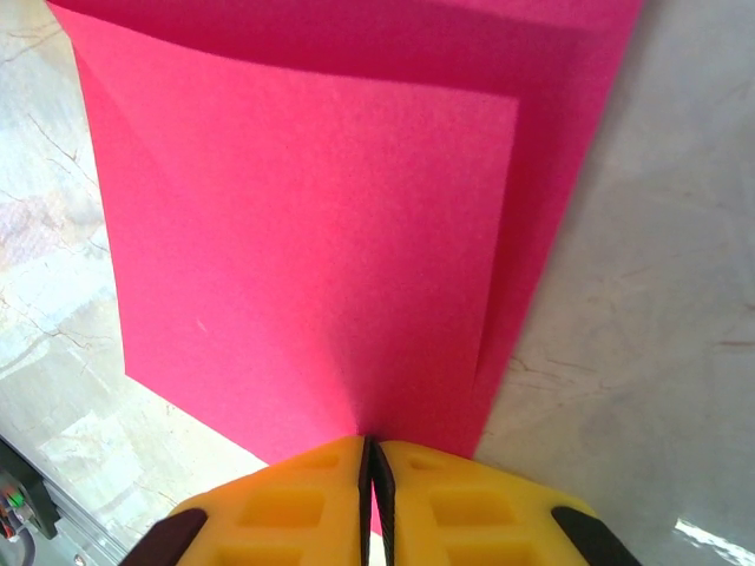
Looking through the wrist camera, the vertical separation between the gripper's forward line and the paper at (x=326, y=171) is 5.7 centimetres up.
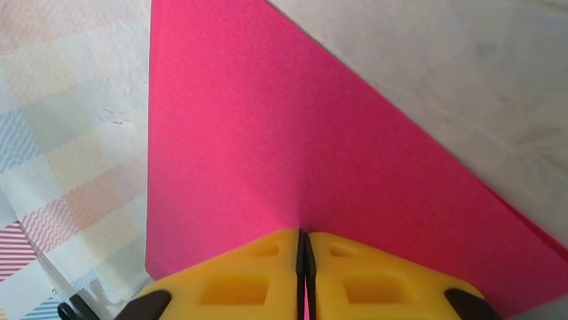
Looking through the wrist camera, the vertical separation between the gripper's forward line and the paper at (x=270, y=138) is 2.8 centimetres up.
